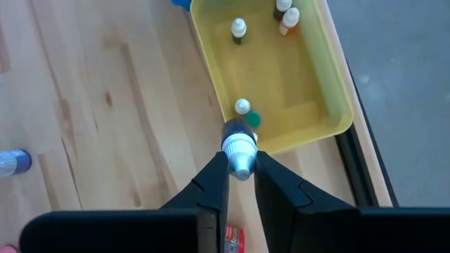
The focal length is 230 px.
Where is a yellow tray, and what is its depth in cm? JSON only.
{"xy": [309, 78], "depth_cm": 29.4}
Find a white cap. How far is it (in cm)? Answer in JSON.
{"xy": [240, 149], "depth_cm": 10.3}
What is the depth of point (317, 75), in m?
0.280
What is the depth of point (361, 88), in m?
1.086
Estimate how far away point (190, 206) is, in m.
0.059
